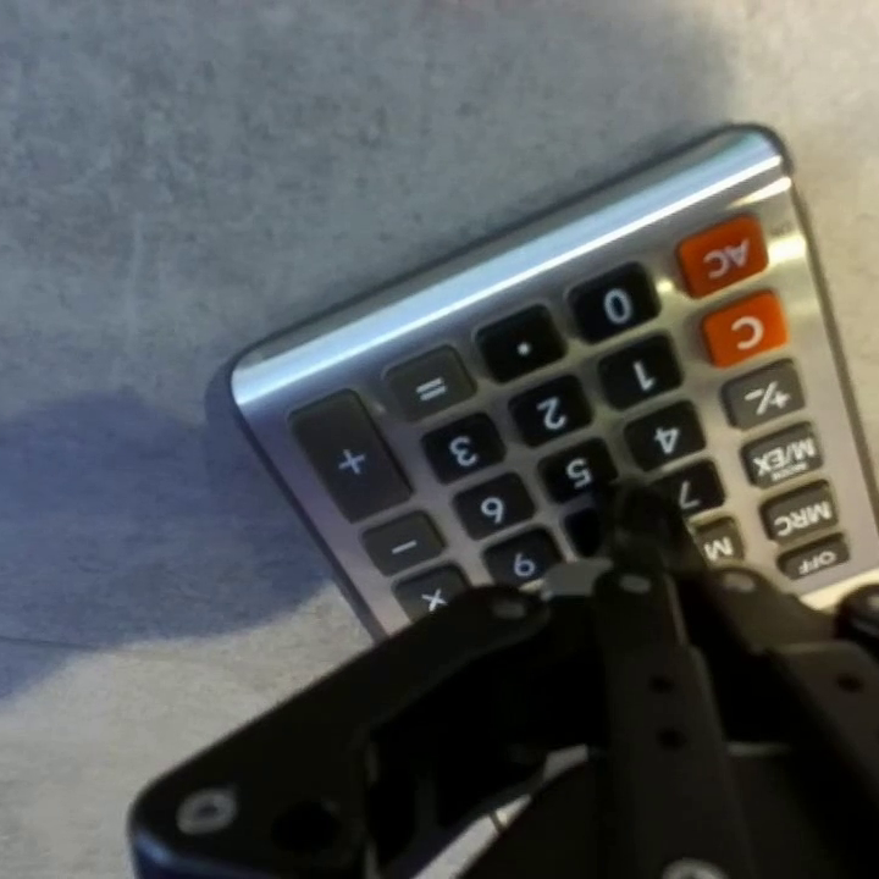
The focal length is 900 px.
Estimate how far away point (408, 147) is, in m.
0.145
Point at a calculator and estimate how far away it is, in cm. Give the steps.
Pixel: (584, 363)
Endpoints: (292, 503), (840, 349)
Apparent size = √((840 − 292)² + (503 − 349)²) = 569 px
Physical size ≈ 10.2 cm
Depth = focal length × physical size / apparent size = 900 × 10.2 / 569 = 16.1 cm
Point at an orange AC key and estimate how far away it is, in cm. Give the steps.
Pixel: (724, 256)
Endpoints: (682, 273), (762, 237)
Apparent size = √((762 − 682)² + (273 − 237)²) = 88 px
Physical size ≈ 1.4 cm
Depth = focal length × physical size / apparent size = 900 × 1.4 / 88 = 14.3 cm
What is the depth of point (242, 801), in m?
0.086
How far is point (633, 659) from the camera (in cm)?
10.2
